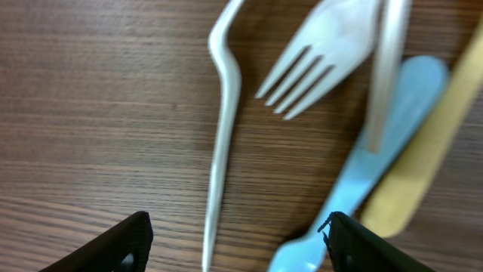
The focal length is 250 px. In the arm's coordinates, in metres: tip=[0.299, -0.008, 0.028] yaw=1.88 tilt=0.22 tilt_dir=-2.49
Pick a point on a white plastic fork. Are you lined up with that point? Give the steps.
White plastic fork: pixel (334, 35)
Where the gripper would land: (245, 182)
Error right in the picture ≈ 0.035 m
Error up in the picture ≈ 0.072 m
Picture right, in the arm's axes = (cos(yaw), sin(yaw)) = (cos(1.88), sin(1.88)) = (-0.304, 0.953)
Picture up, in the arm's axes = (-sin(yaw), cos(yaw)) = (-0.953, -0.304)
Move = error right * picture right + error up * picture up = 0.035 * (-0.304, 0.953) + 0.072 * (-0.953, -0.304) = (-0.079, 0.011) m
Target = tip + move = (0.299, -0.008) + (-0.079, 0.011) = (0.220, 0.003) m
Length of the move = sqrt((-0.079)^2 + 0.011^2) = 0.080 m
Lined up (within 0.02 m)? 0.080 >= 0.02, so no
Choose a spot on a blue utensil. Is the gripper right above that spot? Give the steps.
Blue utensil: pixel (299, 257)
Where the gripper would land: (245, 182)
Error right in the picture ≈ 0.031 m
Error up in the picture ≈ -0.041 m
Picture right, in the arm's axes = (cos(yaw), sin(yaw)) = (cos(1.88), sin(1.88)) = (-0.304, 0.953)
Picture up, in the arm's axes = (-sin(yaw), cos(yaw)) = (-0.953, -0.304)
Move = error right * picture right + error up * picture up = 0.031 * (-0.304, 0.953) + (-0.041) * (-0.953, -0.304) = (0.030, 0.042) m
Target = tip + move = (0.299, -0.008) + (0.030, 0.042) = (0.329, 0.034) m
Length of the move = sqrt(0.030^2 + 0.042^2) = 0.052 m
Lined up (within 0.02 m)? 0.052 >= 0.02, so no
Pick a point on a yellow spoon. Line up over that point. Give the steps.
Yellow spoon: pixel (400, 193)
Where the gripper would land: (245, 182)
Error right in the picture ≈ 0.079 m
Error up in the picture ≈ 0.000 m
Picture right, in the arm's axes = (cos(yaw), sin(yaw)) = (cos(1.88), sin(1.88)) = (-0.304, 0.953)
Picture up, in the arm's axes = (-sin(yaw), cos(yaw)) = (-0.953, -0.304)
Move = error right * picture right + error up * picture up = 0.079 * (-0.304, 0.953) + 0.000 * (-0.953, -0.304) = (-0.024, 0.075) m
Target = tip + move = (0.299, -0.008) + (-0.024, 0.075) = (0.275, 0.067) m
Length of the move = sqrt((-0.024)^2 + 0.075^2) = 0.079 m
Lined up before moving (within 0.02 m)? 0.079 >= 0.02, so no
